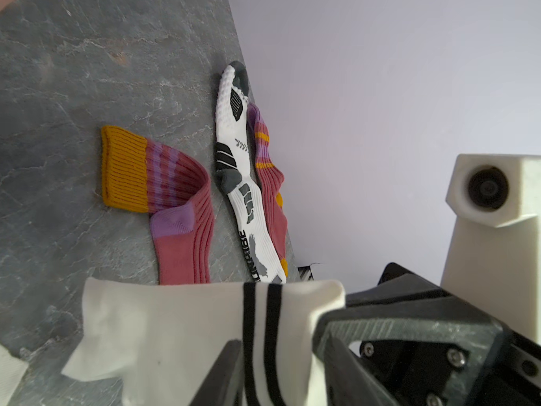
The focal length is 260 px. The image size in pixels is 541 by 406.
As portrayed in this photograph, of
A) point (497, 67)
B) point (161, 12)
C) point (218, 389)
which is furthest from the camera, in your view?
point (497, 67)

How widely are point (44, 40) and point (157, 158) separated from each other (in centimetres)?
11.8

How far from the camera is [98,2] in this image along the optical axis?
266 millimetres

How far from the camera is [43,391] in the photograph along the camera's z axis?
0.174 meters

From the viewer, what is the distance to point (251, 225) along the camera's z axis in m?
0.421

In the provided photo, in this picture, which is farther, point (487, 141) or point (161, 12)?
point (487, 141)

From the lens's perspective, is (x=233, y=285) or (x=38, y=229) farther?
(x=38, y=229)

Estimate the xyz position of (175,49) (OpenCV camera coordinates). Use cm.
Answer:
(-12.5, -19.0, 35.7)

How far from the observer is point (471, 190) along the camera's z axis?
0.381ft

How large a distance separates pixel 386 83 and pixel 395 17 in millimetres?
105

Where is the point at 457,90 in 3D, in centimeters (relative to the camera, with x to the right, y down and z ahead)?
(34.9, -19.5, 48.4)

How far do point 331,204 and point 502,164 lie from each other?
19.86 inches

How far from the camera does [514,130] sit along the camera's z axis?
472 mm

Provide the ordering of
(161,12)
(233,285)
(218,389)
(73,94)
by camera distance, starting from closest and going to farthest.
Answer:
(218,389) → (233,285) → (73,94) → (161,12)

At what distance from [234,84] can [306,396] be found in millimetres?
439

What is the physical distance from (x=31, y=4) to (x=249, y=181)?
290 mm

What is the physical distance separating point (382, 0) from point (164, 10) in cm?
38.5

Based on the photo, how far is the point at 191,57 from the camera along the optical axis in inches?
15.17

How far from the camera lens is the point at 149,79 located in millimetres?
306

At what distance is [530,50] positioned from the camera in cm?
43.8

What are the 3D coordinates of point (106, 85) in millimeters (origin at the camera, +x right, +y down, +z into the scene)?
(-154, -104, 256)

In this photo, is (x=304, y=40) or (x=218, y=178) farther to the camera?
(x=304, y=40)

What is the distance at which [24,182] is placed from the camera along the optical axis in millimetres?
186
